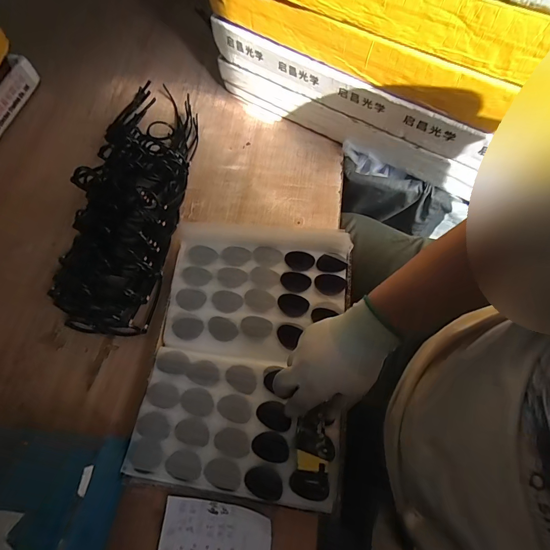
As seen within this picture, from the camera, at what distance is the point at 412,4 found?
42.0 centimetres

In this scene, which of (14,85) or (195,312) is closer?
(195,312)

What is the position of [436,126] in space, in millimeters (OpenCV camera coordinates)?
(257, -236, 539)

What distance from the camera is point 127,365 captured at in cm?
53.7

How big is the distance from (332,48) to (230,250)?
1.182ft

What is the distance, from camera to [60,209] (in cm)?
68.8

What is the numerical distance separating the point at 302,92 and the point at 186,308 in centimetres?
46.1

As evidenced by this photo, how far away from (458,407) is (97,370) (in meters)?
0.514

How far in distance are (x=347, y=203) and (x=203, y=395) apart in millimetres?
474

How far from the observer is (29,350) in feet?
1.859

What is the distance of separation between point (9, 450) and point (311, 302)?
1.415 feet

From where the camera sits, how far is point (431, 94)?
50.1 cm

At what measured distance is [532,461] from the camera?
259mm

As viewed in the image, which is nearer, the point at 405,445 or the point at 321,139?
the point at 405,445

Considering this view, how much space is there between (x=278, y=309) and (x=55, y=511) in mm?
360

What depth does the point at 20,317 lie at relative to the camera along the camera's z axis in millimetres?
592

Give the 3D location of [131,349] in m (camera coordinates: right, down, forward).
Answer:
(-0.232, 0.120, 0.548)

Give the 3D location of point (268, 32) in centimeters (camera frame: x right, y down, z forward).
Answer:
(-1.1, -41.9, 58.5)

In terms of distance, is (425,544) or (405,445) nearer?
(425,544)

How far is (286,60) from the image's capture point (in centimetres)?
60.4

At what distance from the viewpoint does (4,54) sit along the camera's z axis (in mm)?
743

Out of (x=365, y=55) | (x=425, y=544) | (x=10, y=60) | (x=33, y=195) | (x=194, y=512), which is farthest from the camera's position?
(x=10, y=60)

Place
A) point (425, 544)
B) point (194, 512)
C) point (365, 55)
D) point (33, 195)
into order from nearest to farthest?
point (425, 544) → point (194, 512) → point (365, 55) → point (33, 195)
